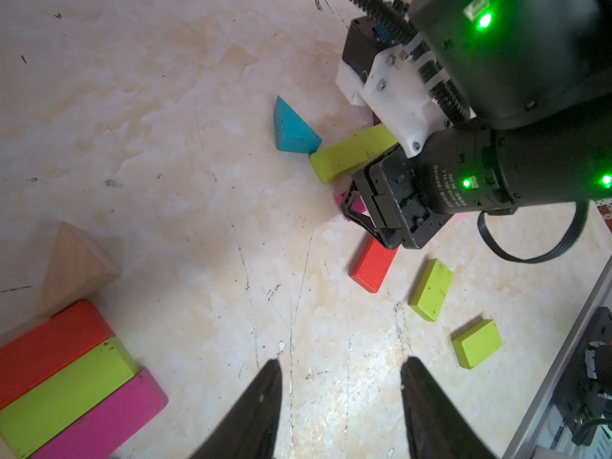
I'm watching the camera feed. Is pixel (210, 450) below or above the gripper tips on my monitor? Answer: Pixel (210, 450) appears below the gripper tips in the photo.
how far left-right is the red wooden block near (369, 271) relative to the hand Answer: The side offset from the fingertips to the red wooden block near (369, 271) works out to 2.8 centimeters to the right.
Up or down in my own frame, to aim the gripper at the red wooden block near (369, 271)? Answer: For pointing at the red wooden block near (369, 271), the required vertical shift in gripper coordinates is down.
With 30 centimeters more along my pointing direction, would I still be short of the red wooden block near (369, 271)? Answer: nope
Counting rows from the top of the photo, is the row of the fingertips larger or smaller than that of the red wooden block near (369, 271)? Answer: The row number is larger for the fingertips.
